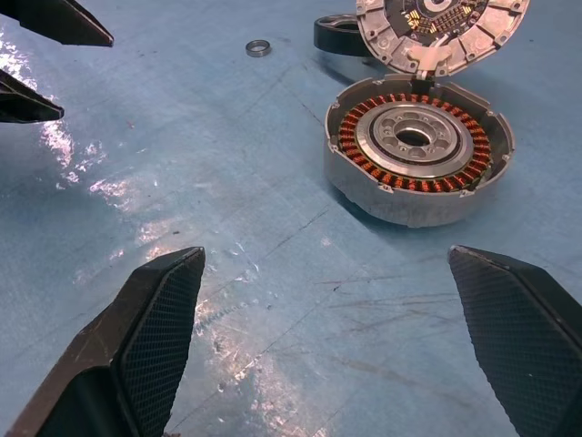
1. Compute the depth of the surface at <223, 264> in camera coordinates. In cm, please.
It's roughly 18.1 centimeters from the lens.
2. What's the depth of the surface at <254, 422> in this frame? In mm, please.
I'd estimate 141 millimeters.
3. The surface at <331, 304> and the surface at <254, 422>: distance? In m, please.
I'd say 0.059 meters.
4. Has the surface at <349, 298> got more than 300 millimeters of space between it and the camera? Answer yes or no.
No
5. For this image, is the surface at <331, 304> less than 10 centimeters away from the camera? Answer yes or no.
No
